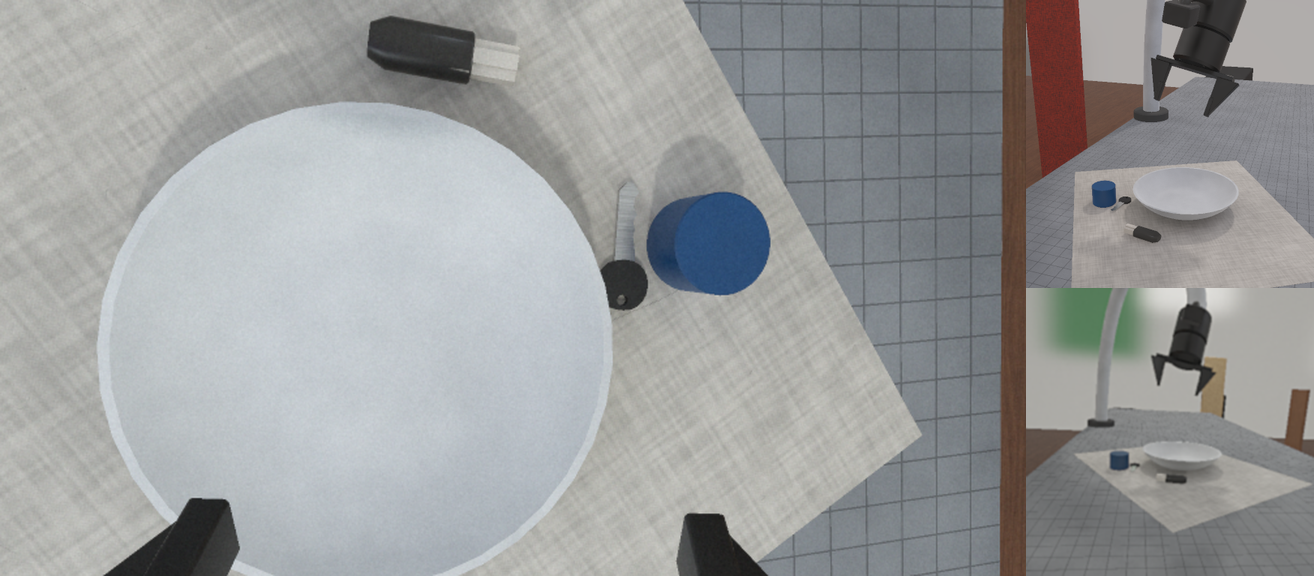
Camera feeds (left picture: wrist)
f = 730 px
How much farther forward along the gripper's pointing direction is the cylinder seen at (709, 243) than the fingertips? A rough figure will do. 14 cm
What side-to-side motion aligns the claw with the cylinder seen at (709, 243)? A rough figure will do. Right: 7 cm
